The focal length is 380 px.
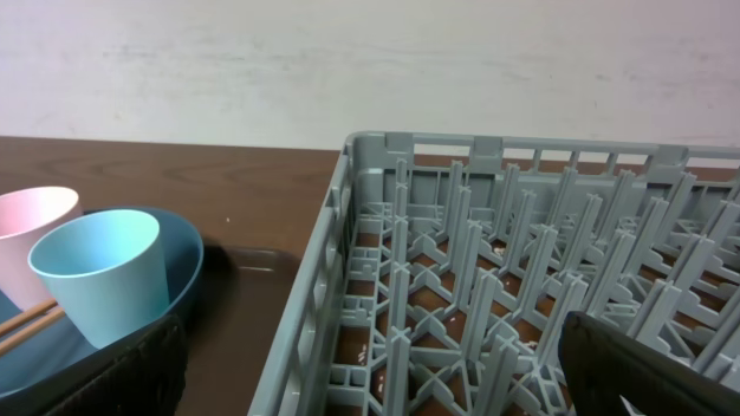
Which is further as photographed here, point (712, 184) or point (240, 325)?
point (712, 184)

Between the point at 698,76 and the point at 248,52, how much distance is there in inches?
24.37

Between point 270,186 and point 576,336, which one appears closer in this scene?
point 576,336

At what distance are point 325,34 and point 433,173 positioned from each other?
264 millimetres

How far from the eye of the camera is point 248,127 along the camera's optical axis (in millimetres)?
607

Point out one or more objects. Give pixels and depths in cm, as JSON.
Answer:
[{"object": "plain off-white wall", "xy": [343, 66], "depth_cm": 54.8}]

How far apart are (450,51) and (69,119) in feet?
2.046

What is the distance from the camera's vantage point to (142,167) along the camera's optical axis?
55.2 centimetres

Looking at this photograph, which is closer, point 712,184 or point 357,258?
point 357,258

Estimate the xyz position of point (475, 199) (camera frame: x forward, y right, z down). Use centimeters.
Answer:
(41.9, 11.5, -1.0)

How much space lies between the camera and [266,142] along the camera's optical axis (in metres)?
0.618

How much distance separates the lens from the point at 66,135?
0.639 meters

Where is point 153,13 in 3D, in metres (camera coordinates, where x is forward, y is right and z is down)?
(0.531, -0.306, -0.275)

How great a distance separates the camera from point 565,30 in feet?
1.644

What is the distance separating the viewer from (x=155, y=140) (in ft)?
2.071

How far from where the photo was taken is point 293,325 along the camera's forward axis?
0.604 ft

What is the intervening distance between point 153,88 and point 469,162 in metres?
0.498

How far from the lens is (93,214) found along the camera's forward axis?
0.272 meters
